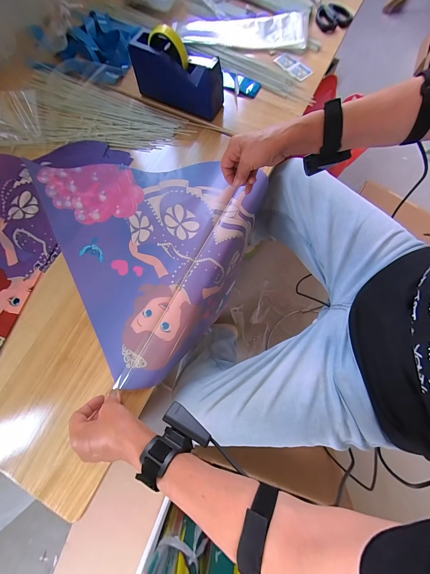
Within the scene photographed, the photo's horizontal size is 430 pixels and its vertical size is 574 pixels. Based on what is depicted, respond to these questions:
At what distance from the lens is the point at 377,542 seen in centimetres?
15.9

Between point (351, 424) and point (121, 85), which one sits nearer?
point (351, 424)

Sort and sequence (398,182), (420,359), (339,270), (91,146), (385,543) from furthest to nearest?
(398,182), (91,146), (339,270), (420,359), (385,543)

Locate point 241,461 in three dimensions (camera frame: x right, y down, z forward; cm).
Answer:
(6.1, 39.5, 50.4)

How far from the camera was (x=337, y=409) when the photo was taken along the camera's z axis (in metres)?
0.352

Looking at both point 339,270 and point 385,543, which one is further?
point 339,270

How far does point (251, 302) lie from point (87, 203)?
0.680 meters

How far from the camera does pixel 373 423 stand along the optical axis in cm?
33.6

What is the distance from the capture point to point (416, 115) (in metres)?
0.286

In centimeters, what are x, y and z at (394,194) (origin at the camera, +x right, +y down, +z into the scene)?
(75.0, -38.5, 92.9)

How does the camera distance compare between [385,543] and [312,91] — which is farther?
[312,91]

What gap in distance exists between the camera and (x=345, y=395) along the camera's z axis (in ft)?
1.131

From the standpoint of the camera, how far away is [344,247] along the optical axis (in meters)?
0.446

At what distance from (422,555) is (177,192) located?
55.4 cm

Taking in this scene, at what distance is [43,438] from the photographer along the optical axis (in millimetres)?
370

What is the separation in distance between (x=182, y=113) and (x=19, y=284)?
0.523 m

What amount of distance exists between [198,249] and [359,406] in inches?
14.88

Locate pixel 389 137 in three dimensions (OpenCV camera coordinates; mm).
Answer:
(248, -212, 314)

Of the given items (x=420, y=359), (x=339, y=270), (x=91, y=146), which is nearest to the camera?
(x=420, y=359)

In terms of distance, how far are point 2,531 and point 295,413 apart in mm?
1110

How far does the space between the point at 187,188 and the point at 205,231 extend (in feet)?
0.375

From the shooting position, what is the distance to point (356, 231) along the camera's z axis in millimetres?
438

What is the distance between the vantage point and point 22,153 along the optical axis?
0.522 meters
